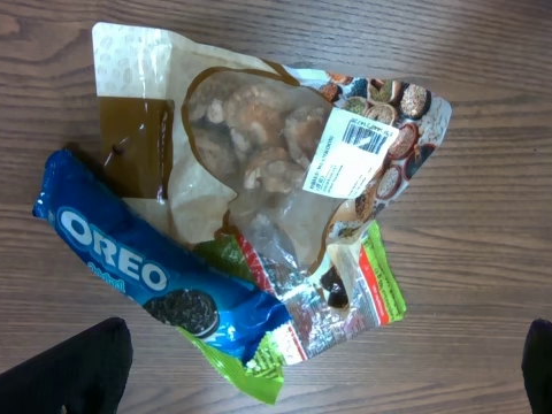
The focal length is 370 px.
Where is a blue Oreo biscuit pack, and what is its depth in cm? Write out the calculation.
Position in the image: (199, 299)
Endpoints: (42, 185), (261, 340)
Size in the image = √((261 − 42)² + (340 − 185)²) = 268 px
Physical size ≈ 17.9 cm
Distance = focal length × physical size / size in the image = 370 × 17.9 / 268 = 24.7 cm
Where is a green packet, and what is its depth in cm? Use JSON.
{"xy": [322, 327], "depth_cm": 29.1}
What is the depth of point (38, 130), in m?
0.254
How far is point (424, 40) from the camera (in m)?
0.275
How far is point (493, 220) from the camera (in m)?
0.329
